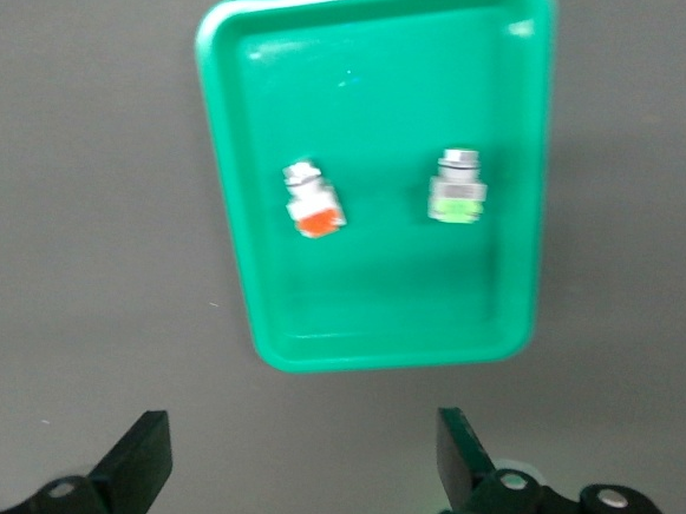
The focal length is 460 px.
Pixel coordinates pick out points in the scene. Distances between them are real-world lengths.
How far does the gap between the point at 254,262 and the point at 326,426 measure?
223 millimetres

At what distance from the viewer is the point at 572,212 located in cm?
41.8

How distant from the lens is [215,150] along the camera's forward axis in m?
0.38

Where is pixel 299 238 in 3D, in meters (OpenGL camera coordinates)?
(-0.042, 0.017, -0.435)

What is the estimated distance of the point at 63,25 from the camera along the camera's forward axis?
37.3 cm

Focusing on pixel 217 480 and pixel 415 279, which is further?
pixel 217 480

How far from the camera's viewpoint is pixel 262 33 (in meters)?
0.37

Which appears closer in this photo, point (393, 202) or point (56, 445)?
point (393, 202)

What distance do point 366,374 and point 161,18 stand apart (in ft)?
1.26

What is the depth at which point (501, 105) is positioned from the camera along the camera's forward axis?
0.39m

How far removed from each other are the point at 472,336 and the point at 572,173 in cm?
17.6

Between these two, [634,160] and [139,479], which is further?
[634,160]

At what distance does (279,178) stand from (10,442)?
481mm

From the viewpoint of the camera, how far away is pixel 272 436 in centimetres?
52.8

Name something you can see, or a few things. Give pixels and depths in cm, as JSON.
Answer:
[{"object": "green tray", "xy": [365, 333], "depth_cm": 47.0}]

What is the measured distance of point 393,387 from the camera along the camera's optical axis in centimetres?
49.6

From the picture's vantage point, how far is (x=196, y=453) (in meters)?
0.54

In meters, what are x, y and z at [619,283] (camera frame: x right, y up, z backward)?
(0.266, -0.026, -0.442)
